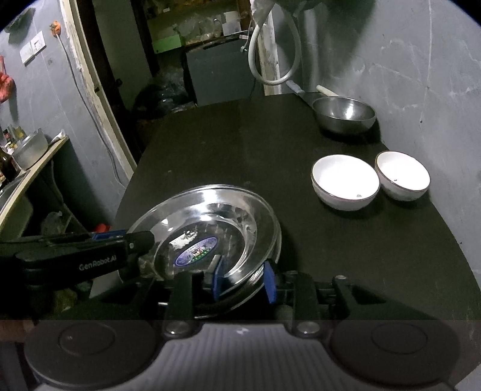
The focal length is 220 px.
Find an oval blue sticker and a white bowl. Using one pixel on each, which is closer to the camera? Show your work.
Oval blue sticker: at (203, 247), depth ≈ 20.6 cm
White bowl: at (344, 181), depth ≈ 26.8 cm
Comparison: 20.6 < 26.8
Closer: oval blue sticker
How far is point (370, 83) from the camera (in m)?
0.337
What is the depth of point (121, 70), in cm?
139.9
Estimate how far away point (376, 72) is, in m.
0.302
